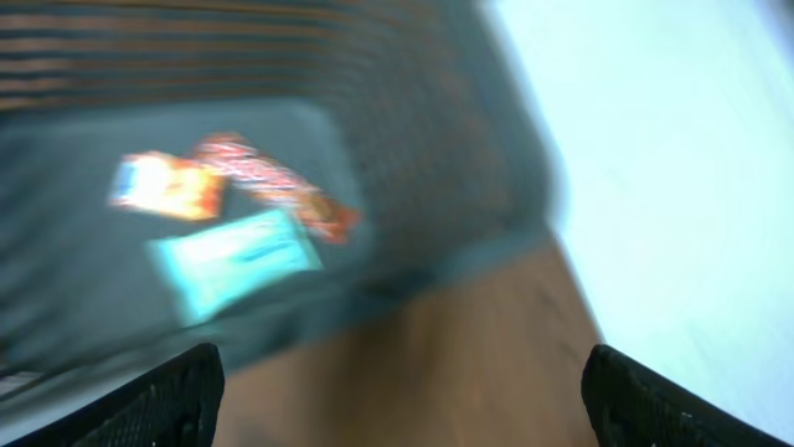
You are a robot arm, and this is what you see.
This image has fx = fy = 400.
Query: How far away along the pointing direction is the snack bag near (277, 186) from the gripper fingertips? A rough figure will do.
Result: The remaining forward travel before the fingers are even with the snack bag near (277, 186) is 35 centimeters.
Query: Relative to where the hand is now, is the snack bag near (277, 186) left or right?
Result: Aligning the TCP with the snack bag near (277, 186) requires a shift to the left.
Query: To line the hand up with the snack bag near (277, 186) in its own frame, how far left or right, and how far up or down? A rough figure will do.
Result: The sideways and vertical offset from the gripper's axis to the snack bag near (277, 186) is 14 centimeters to the left and 9 centimeters down.
